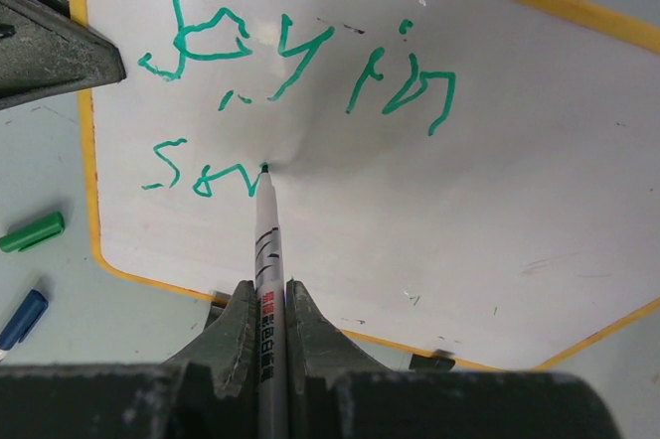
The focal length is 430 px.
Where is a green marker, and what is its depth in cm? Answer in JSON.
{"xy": [31, 235], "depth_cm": 27.2}
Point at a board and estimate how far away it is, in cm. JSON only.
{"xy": [466, 129], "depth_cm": 16.1}
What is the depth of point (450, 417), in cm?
3.2
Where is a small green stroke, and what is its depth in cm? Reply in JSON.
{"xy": [311, 45], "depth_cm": 14.6}
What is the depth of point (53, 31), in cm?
14.4
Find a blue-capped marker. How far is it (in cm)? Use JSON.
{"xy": [34, 307], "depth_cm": 27.4}
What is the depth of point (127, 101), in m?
0.172
